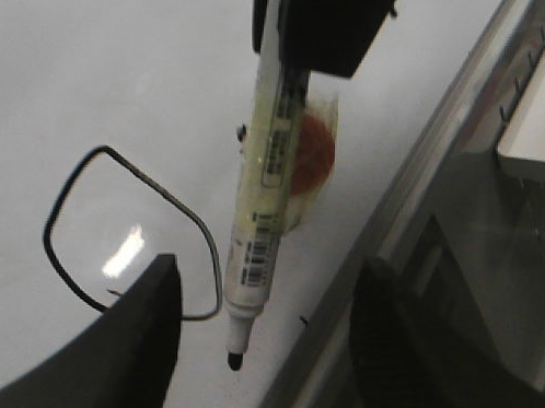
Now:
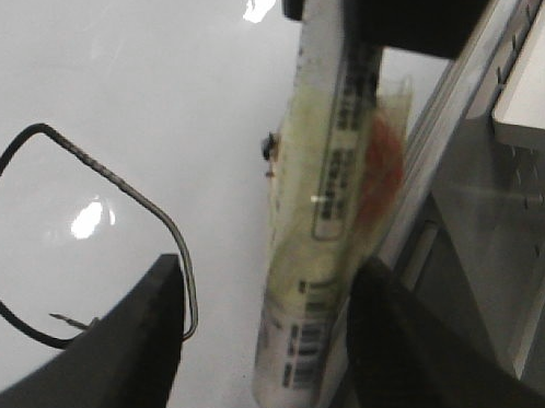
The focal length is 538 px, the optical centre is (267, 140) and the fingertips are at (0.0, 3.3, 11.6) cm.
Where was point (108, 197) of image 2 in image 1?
[154, 203]
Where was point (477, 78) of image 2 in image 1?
[466, 113]
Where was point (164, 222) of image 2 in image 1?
[197, 223]
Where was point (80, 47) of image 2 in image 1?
[132, 86]
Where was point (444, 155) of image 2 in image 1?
[436, 177]
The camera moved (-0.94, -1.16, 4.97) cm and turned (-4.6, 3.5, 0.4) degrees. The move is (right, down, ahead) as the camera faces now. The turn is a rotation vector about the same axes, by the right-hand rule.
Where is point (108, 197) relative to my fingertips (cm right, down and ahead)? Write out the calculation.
In image 1: (154, 203)
Lens distortion: small
Without the rotation = (154, 203) rotated by (4.6, -3.5, -0.4) degrees = (120, 161)
Disparity in y = 161 − 197 = -36 px
Pixels from centre = 161 − 140 = 21 px
Depth = (focal length × move down − pixels from centre × move ahead) ÷ disparity = (538 × (-1.16) − 21 × 4.97) ÷ (-36) = (-624.08 − 104.37) ÷ (-36) = -728.45 ÷ (-36) = 20.2 cm
Right of the camera = (x − centre x) × depth ÷ focal length = (108 − 267) × 20.2 ÷ 538 = -6.0 cm
Down from the camera = (y − centre y) × depth ÷ focal length = (197 − 140) × 20.2 ÷ 538 = 2.1 cm
Offset = (right, down, depth) − fingertips = (-6.0, 2.1, 20.2) − (0.0, 3.3, 11.6) = (-6.0, -1.2, 8.6) cm
Is that point where the fingertips would close? no
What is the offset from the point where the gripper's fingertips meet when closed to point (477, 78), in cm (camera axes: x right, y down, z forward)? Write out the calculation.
In image 1: (466, 113)
Lens distortion: small
Without the rotation = (466, 113) rotated by (4.6, -3.5, -0.4) degrees = (430, 69)
Disparity in x = 430 − 477 = -47 px
Pixels from centre = 430 − 267 = 163 px
Depth = (focal length × move right − pixels from centre × move ahead) ÷ disparity = (538 × (-0.94) − 163 × 4.97) ÷ (-47) = (-505.72 − 810.11) ÷ (-47) = -1315.83 ÷ (-47) = 28.0 cm
Right of the camera = (x − centre x) × depth ÷ focal length = (477 − 267) × 28.0 ÷ 538 = 10.9 cm
Down from the camera = (y − centre y) × depth ÷ focal length = (78 − 140) × 28.0 ÷ 538 = -3.2 cm
Offset = (right, down, depth) − fingertips = (10.9, -3.2, 28.0) − (0.0, 3.3, 11.6) = (10.9, -6.5, 16.4) cm
Is that point where the fingertips would close? no
